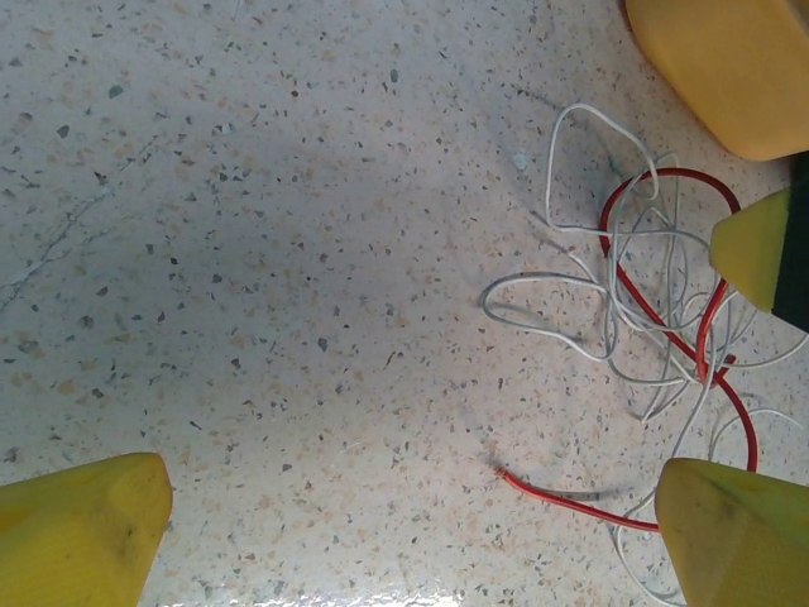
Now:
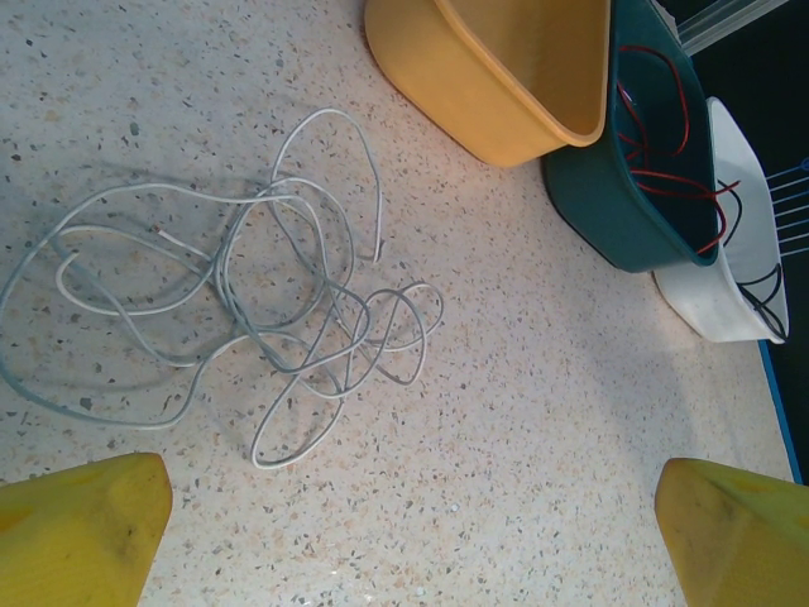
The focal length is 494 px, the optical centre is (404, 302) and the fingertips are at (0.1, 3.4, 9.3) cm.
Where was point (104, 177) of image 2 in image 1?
[363, 121]
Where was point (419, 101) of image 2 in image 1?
[671, 74]
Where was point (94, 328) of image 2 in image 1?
[337, 270]
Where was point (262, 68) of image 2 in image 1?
[515, 24]
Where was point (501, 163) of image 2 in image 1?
[749, 155]
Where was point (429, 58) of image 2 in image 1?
[706, 20]
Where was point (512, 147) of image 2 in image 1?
[777, 134]
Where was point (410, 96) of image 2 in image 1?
[662, 67]
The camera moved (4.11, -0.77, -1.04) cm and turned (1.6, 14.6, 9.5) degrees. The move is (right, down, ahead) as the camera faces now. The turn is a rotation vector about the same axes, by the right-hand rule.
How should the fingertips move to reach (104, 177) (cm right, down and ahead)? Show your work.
Same point in image 1: (363, 121)
Lens distortion: small
Without the rotation = (363, 121) rotated by (-1.6, -14.6, -9.5) degrees = (202, 146)
Parallax in x = 202 - 104 = 98 px
Pixels from centre = 202 - 404 = -202 px
Depth = (focal length * move right - pixels from centre * move ahead) / parallax = (494 * 4.11 - (-202) * (-1.04)) / 98 = (2030.34 - 210.08) / 98 = 1820.26 / 98 = 18.6 cm
Right of the camera = (x - centre x) * depth / focal length = (104 - 404) * 18.6 / 494 = -11.3 cm
Down from the camera = (y - centre y) * depth / focal length = (177 - 302) * 18.6 / 494 = -4.7 cm
Offset = (right, down, depth) - fingertips = (-11.3, -4.7, 18.6) - (0.1, 3.4, 9.3) = (-11.4, -8.1, 9.3) cm
Between the fingers? no
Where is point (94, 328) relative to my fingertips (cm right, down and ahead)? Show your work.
Same point in image 1: (337, 270)
Lens distortion: small
Without the rotation = (337, 270) rotated by (-1.6, -14.6, -9.5) degrees = (198, 305)
Parallax in x = 198 - 94 = 104 px
Pixels from centre = 198 - 404 = -206 px
Depth = (focal length * move right - pixels from centre * move ahead) / parallax = (494 * 4.11 - (-206) * (-1.04)) / 104 = (2030.34 - 214.24) / 104 = 1816.1 / 104 = 17.5 cm
Right of the camera = (x - centre x) * depth / focal length = (94 - 404) * 17.5 / 494 = -11.0 cm
Down from the camera = (y - centre y) * depth / focal length = (328 - 302) * 17.5 / 494 = 0.9 cm
Offset = (right, down, depth) - fingertips = (-11.0, 0.9, 17.5) - (0.1, 3.4, 9.3) = (-11.1, -2.5, 8.2) cm
Between the fingers? no
